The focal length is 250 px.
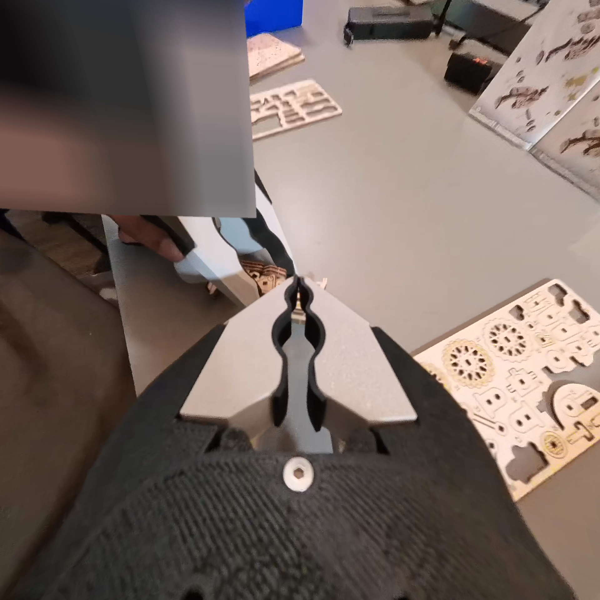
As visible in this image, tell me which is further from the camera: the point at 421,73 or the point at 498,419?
the point at 421,73

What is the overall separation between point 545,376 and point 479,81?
1.189ft

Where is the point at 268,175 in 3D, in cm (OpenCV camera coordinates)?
(-3.4, -13.4, 27.2)

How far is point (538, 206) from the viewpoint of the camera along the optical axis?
240 mm

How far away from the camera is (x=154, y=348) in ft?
0.623

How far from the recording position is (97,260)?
1111mm

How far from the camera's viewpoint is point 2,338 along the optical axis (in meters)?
0.170

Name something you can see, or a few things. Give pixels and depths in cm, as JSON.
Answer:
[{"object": "printed white instruction sheet", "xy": [552, 81], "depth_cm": 24.8}, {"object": "black box", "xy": [467, 69], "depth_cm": 32.0}]

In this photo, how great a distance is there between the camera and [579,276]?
0.673ft

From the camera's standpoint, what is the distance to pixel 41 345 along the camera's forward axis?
0.181 metres

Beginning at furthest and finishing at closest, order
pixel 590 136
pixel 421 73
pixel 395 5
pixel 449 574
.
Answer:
1. pixel 395 5
2. pixel 421 73
3. pixel 590 136
4. pixel 449 574

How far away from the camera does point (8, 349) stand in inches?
6.64

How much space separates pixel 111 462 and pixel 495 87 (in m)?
0.441

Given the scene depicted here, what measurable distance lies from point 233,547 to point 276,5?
2.044 ft

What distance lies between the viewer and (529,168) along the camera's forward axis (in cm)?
26.3

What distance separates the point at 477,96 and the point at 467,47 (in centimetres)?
13.7

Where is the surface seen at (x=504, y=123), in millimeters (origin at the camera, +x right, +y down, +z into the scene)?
(230, -198, 283)

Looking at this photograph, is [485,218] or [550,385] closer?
[550,385]
